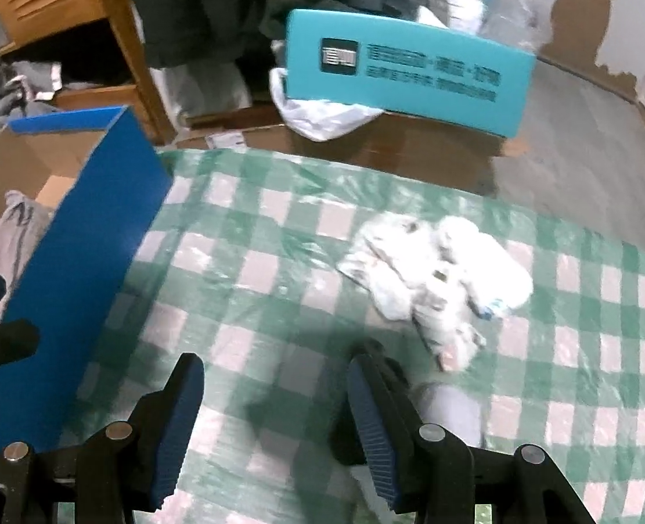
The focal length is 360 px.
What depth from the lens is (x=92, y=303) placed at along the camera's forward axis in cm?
25.4

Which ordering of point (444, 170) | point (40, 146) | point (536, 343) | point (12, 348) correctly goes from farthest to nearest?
point (444, 170) > point (40, 146) > point (536, 343) > point (12, 348)

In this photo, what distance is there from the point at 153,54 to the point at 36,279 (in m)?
0.491

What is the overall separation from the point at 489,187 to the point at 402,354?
69.4 centimetres

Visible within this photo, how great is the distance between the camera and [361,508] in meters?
0.211

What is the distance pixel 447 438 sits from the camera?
0.074 m

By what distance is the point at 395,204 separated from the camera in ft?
1.044

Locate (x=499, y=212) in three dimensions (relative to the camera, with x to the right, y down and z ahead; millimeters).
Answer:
(168, -46, 306)

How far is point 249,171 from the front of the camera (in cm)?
33.5

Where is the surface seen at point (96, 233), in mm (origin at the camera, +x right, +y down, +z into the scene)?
(-179, -25, 245)

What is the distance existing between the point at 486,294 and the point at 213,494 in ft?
0.834

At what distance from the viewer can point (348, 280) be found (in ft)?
0.978

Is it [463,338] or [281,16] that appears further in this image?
[281,16]

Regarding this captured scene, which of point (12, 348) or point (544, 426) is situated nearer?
point (12, 348)

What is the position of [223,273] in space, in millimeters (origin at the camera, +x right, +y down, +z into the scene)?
(-83, 9, 292)

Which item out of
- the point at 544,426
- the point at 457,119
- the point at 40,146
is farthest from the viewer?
the point at 457,119

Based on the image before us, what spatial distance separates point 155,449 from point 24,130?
0.434m

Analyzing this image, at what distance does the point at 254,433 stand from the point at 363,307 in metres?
0.131

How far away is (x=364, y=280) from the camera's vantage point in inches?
11.43

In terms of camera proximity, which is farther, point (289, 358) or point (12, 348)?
point (289, 358)

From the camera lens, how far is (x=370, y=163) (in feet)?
1.945

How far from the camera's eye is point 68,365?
22.9cm

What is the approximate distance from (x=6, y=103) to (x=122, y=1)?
18.81 inches
